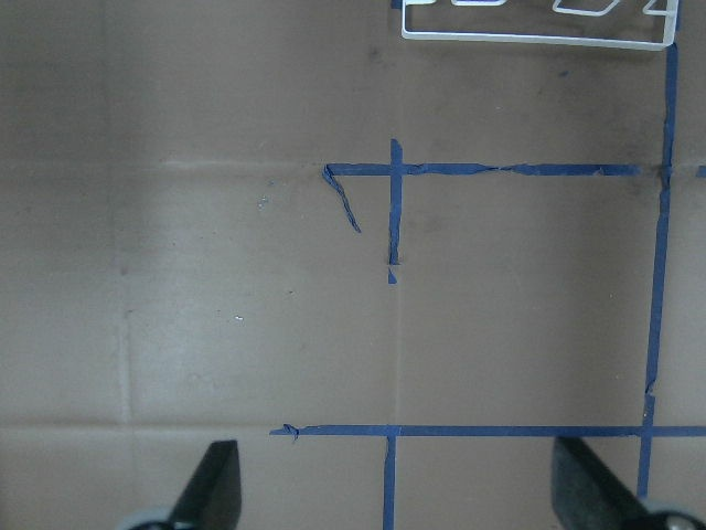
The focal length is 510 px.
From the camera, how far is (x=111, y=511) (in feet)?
1.608

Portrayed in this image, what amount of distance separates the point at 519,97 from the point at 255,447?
0.395 metres

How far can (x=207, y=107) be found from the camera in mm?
446

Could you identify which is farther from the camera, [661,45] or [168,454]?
[168,454]

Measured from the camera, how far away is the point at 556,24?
0.434 m

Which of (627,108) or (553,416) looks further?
(553,416)

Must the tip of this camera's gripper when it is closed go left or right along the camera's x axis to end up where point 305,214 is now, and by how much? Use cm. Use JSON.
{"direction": "left", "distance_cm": 5.6}

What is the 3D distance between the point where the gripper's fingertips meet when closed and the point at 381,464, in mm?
347

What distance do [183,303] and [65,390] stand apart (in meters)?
0.141

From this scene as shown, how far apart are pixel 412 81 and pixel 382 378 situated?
0.265 meters

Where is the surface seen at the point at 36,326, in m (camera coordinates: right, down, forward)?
(-0.292, 0.056, 0.469)

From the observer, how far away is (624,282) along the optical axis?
1.512 feet

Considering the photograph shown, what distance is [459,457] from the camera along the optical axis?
1.577ft

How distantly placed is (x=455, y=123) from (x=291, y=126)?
0.466 feet

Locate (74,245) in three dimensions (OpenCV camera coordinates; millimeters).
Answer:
(-252, -17, 460)

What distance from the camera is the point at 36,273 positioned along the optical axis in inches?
18.23

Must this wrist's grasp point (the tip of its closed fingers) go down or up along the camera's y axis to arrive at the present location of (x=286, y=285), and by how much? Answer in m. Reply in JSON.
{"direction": "up", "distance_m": 0.039}

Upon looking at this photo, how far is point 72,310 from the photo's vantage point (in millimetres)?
467

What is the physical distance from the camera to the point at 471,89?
0.443 metres

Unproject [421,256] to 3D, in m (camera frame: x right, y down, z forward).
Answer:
(0.060, -0.008, 0.460)

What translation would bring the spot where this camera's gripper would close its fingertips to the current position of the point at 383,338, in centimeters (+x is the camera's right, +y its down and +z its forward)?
(1.4, 0.9, 30.8)

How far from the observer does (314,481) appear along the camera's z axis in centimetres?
48.5

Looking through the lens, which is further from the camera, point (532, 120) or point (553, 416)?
point (553, 416)

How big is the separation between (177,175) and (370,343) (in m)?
0.229

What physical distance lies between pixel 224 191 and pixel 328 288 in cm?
12.6
